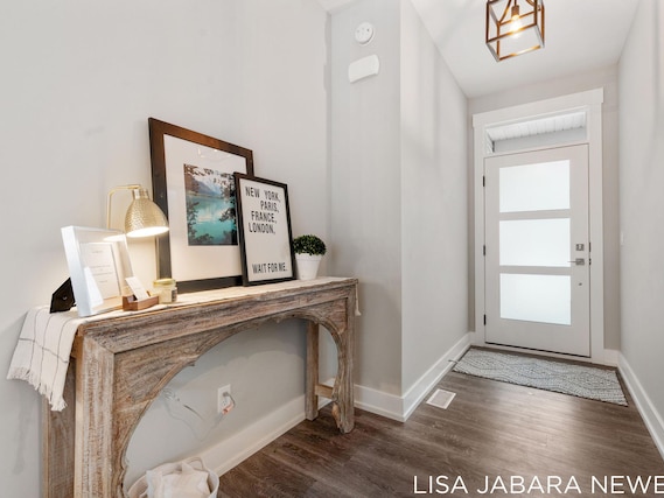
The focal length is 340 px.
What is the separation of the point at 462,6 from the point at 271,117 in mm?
1609

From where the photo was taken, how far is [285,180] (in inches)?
80.5

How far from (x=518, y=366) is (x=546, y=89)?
2.68m

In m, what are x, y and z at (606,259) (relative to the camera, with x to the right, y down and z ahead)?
(2.53, 0.10, 3.17)

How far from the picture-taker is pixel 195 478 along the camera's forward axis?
1.30m

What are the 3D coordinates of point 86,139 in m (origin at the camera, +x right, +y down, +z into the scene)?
(-0.85, -0.38, 1.18)

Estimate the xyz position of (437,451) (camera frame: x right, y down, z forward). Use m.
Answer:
(0.55, 1.07, 1.80)

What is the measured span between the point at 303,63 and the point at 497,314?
3044 mm

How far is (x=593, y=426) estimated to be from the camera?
6.76 feet

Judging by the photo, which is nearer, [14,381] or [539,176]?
[14,381]

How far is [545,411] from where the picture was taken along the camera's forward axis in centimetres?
225

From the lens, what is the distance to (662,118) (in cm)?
182

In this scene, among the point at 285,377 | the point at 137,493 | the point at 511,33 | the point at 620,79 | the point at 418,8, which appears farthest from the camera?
the point at 620,79

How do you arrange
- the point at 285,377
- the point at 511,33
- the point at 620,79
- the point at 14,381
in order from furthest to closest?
the point at 620,79
the point at 285,377
the point at 511,33
the point at 14,381

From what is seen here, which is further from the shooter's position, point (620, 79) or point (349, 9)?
point (620, 79)

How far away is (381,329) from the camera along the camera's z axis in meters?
2.23

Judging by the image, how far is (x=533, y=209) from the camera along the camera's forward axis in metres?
3.46

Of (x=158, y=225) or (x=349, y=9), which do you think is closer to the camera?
(x=158, y=225)

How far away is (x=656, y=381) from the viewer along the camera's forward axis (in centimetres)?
195

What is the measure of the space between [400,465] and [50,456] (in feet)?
4.68

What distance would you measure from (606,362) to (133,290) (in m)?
3.87

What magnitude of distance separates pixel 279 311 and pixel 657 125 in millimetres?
2291

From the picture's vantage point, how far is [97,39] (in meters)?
1.21
